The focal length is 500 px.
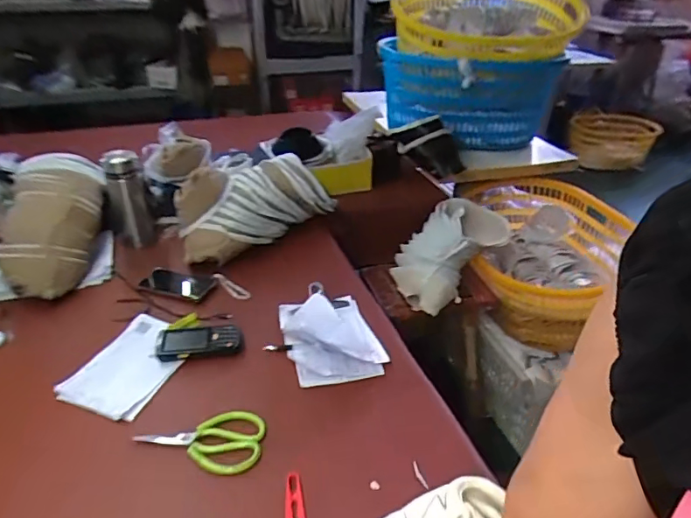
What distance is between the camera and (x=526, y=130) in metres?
1.536

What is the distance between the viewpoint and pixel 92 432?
77.1cm

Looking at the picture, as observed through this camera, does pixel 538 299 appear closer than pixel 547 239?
Yes

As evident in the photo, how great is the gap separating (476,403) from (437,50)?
1.071 m

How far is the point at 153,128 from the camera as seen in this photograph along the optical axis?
2.006 m

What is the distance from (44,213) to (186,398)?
515 mm

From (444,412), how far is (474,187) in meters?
0.931

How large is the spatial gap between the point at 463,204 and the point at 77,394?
101.4 centimetres

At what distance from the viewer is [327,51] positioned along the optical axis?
9.035ft

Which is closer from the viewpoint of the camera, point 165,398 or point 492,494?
point 492,494

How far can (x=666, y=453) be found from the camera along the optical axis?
0.621 feet

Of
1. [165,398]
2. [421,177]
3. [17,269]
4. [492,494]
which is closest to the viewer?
[492,494]

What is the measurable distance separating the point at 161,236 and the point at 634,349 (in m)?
1.166

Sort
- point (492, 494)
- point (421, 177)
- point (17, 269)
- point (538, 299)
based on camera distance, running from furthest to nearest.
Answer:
point (421, 177) → point (538, 299) → point (17, 269) → point (492, 494)

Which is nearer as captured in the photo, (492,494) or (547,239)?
(492,494)

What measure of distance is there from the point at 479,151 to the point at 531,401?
2.474ft

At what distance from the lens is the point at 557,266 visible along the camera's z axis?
4.927 feet

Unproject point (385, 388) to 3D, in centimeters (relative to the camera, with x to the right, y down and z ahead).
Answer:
(6.6, 21.6, 83.2)

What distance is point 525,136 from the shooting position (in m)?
1.562

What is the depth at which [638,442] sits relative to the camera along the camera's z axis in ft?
0.646

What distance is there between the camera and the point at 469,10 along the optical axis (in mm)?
1492

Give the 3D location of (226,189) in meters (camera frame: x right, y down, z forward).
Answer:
(-0.272, -0.159, 1.141)

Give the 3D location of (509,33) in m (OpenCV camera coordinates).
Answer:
(0.454, -0.623, 1.384)
